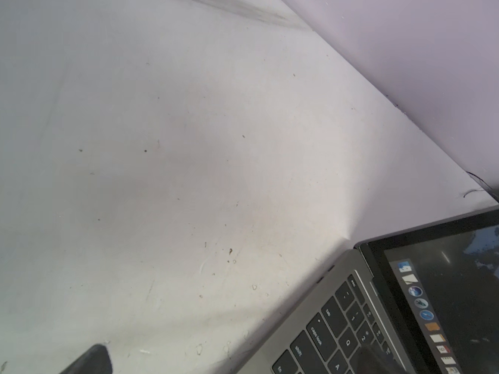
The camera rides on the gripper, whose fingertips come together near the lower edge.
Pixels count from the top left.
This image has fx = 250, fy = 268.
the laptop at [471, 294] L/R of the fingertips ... right
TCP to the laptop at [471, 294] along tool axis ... 8.1 cm
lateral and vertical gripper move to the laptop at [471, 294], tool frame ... right 17.5 cm, down 4.4 cm
